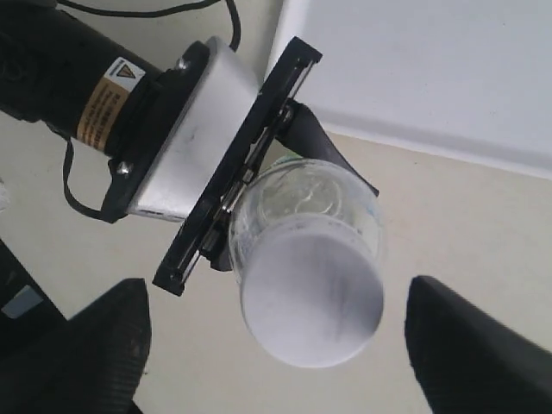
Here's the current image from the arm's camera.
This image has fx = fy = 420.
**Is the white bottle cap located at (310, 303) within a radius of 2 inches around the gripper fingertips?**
yes

